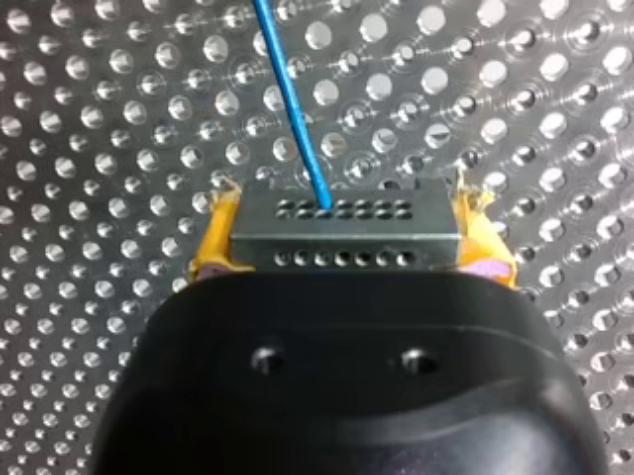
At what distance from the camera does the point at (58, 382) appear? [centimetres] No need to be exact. It's roughly 32cm from the lens.
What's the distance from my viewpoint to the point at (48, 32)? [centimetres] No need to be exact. Its depth is about 24cm.
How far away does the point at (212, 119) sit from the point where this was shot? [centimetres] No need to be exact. Estimated at 24cm.
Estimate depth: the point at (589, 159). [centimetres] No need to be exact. It's about 21cm away.
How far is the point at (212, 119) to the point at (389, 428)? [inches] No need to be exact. ~7in
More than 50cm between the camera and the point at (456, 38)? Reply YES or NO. NO
